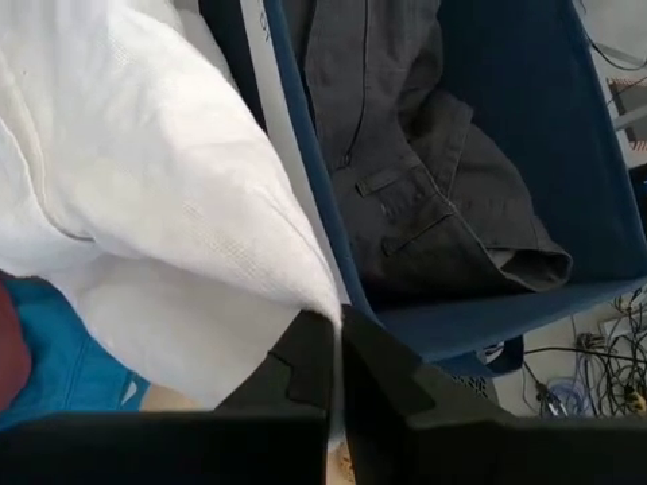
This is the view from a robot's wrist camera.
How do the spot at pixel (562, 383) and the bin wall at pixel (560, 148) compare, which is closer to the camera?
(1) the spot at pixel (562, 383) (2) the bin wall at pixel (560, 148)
(2) the bin wall at pixel (560, 148)

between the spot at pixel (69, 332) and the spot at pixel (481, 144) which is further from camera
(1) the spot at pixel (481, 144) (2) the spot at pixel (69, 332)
(1) the spot at pixel (481, 144)

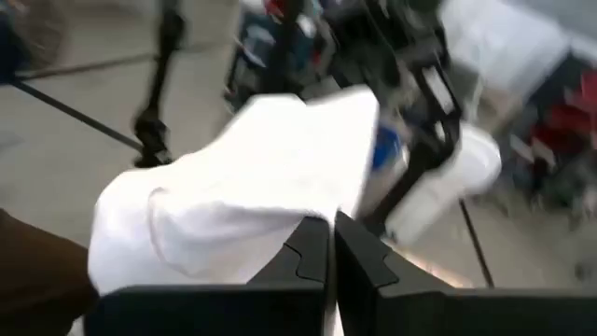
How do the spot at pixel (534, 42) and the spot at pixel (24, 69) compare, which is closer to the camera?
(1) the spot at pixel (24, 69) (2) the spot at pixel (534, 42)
(1) the spot at pixel (24, 69)

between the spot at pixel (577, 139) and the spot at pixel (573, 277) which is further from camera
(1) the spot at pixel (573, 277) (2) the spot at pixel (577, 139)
(2) the spot at pixel (577, 139)

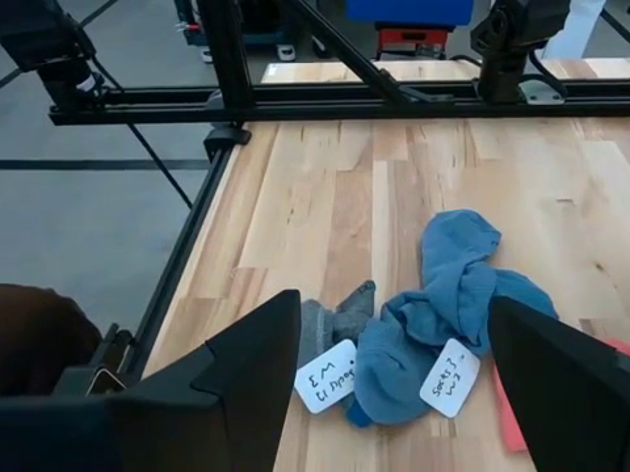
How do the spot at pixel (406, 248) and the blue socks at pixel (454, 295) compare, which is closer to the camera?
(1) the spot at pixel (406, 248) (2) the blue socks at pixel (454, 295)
(2) the blue socks at pixel (454, 295)

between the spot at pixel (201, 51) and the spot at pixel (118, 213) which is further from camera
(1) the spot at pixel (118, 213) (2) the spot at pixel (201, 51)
(2) the spot at pixel (201, 51)

